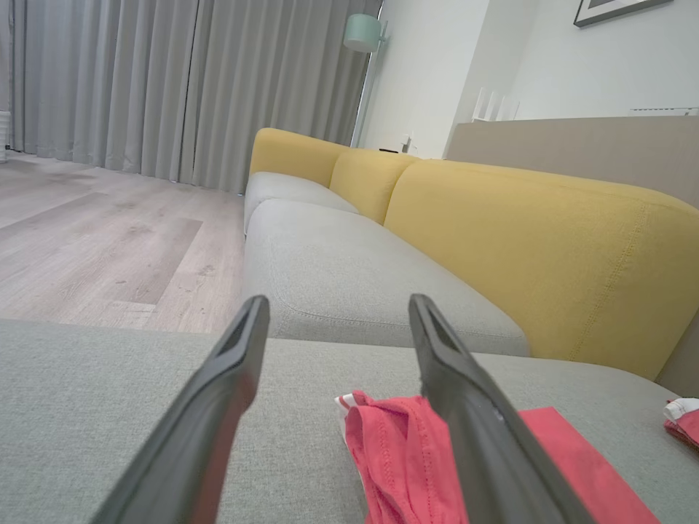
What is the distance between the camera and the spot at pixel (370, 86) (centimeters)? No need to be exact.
It's 331 centimeters away.
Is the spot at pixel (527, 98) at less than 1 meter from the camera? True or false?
False.
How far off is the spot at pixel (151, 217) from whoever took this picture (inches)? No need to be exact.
The camera is 78 inches from the spot at pixel (151, 217).
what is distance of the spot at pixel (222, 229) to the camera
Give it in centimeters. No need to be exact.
I'd estimate 214 centimeters.
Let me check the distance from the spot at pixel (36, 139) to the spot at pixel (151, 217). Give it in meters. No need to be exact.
Estimated: 1.92 meters.
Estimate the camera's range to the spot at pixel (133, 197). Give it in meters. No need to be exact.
It's about 2.33 meters away.
